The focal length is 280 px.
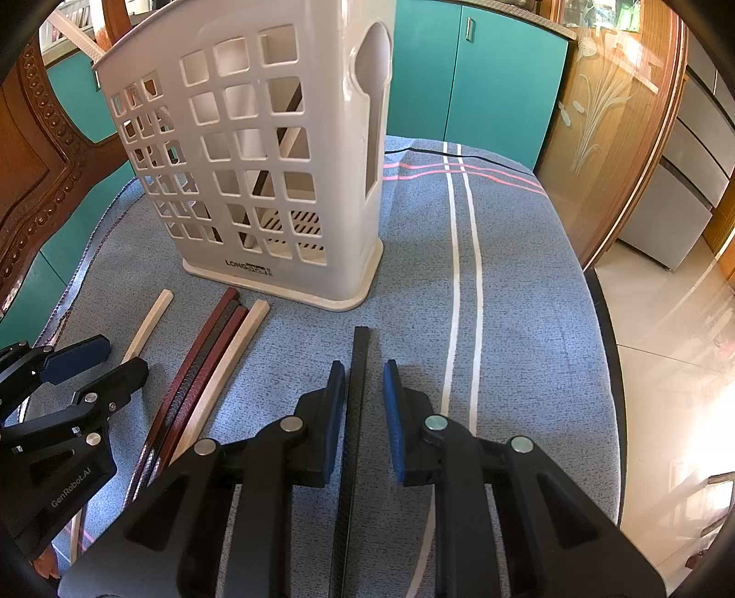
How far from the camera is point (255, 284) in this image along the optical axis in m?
0.149

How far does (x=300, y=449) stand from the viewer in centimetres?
6.8

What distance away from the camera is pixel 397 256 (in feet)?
0.532

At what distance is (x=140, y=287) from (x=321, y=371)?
5.64 inches

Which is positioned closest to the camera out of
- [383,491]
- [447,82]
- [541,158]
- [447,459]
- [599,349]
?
[447,459]

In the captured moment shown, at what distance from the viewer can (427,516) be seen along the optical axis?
0.272 feet

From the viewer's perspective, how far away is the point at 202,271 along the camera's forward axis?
0.158 m

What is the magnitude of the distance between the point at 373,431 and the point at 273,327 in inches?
2.77

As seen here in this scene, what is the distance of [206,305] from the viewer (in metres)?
0.146

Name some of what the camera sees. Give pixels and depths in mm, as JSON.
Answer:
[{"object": "striped cloth", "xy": [464, 276], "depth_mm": 148}, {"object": "black chopstick", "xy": [358, 391], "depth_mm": 117}, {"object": "white slotted basket", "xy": [257, 161], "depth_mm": 86}]

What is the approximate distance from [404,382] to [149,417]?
130 millimetres

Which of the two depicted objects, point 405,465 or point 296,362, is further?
point 296,362

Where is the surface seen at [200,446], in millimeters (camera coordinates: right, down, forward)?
(-45, 41, 61)

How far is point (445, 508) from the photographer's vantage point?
48 mm

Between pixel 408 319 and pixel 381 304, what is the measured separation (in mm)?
16

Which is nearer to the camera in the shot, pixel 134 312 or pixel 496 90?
pixel 134 312

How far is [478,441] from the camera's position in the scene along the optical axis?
68mm

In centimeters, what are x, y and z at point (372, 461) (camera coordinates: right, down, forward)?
(0.4, 6.4, 9.9)
